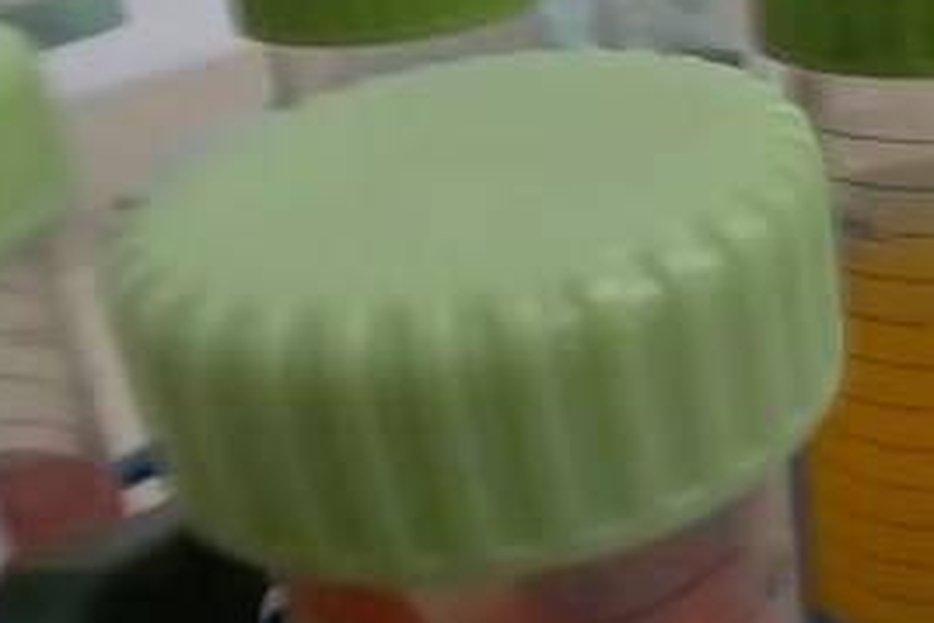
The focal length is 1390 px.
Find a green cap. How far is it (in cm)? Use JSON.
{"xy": [494, 316], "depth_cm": 5.8}
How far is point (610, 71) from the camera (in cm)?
8.3
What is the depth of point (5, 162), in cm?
9.7
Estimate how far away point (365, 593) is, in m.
0.068
